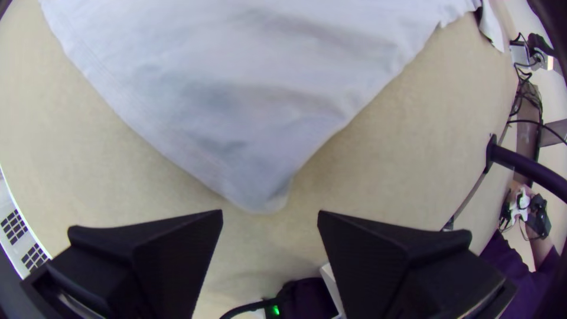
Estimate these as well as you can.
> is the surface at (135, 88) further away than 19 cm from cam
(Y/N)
N
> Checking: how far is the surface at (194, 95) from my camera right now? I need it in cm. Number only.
11.0
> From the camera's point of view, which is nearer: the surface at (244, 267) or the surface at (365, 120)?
surface at (365, 120)
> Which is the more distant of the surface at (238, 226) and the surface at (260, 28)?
surface at (238, 226)
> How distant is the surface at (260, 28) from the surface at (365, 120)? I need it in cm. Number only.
9.3
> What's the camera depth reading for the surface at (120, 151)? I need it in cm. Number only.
11.2
